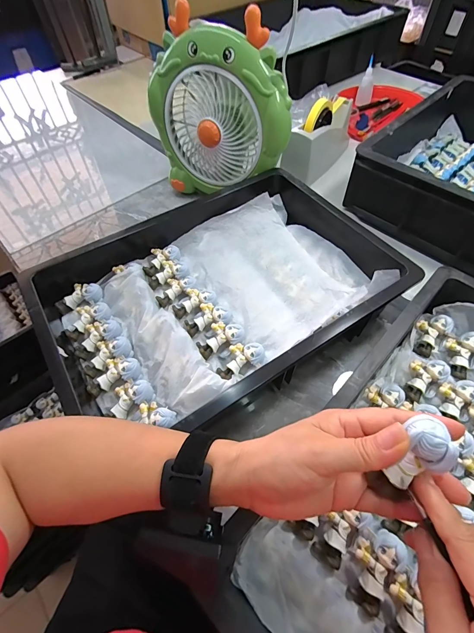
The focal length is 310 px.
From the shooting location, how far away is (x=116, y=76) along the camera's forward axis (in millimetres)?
1159

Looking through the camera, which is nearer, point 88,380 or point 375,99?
point 88,380

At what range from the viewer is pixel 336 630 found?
0.263m

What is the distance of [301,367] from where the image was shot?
0.432 metres

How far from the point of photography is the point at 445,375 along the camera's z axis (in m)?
0.366

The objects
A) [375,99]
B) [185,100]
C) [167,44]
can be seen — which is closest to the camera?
[167,44]

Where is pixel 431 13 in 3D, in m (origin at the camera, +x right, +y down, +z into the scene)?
(1.098, -1.704, 1.763)

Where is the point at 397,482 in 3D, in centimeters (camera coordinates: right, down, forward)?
(10.4, 10.8, 20.4)

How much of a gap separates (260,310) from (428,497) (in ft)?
0.938

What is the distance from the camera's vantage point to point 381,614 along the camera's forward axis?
0.892 ft

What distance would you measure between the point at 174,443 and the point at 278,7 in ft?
4.795

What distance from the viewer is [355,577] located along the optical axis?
28.4 cm

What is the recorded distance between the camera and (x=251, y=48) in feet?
1.413

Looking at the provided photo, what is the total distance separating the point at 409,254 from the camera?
22.16 inches

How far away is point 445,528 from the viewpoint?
7.12 inches

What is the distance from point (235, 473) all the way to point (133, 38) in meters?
1.476

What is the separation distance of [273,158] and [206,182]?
14.8 centimetres

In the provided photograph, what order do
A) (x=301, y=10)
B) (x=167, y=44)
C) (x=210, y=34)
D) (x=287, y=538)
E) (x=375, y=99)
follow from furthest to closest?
1. (x=301, y=10)
2. (x=375, y=99)
3. (x=167, y=44)
4. (x=210, y=34)
5. (x=287, y=538)

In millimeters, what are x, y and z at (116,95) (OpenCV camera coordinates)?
(-454, -831, 1177)

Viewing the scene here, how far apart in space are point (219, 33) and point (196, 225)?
0.254m

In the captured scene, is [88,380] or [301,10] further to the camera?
[301,10]

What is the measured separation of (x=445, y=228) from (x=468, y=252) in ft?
0.171

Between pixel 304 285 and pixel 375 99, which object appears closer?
pixel 304 285
